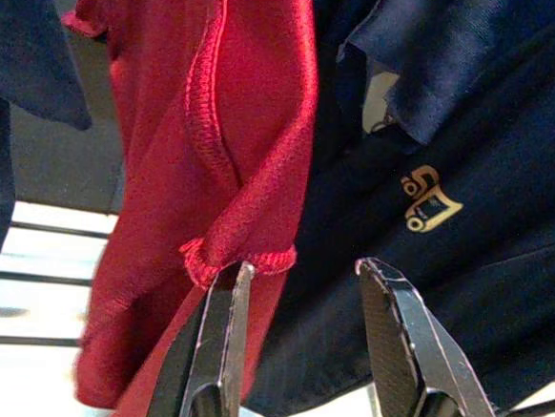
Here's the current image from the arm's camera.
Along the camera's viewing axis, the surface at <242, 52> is one hundred fifteen millimetres out.
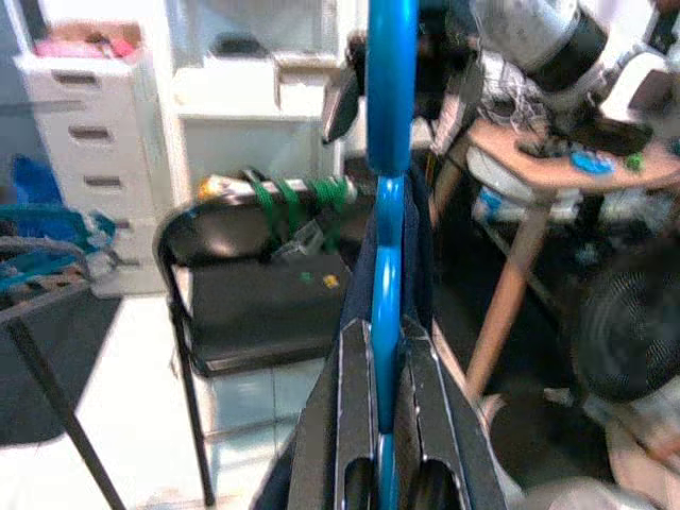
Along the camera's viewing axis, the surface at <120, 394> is one thousand thirty-two millimetres out.
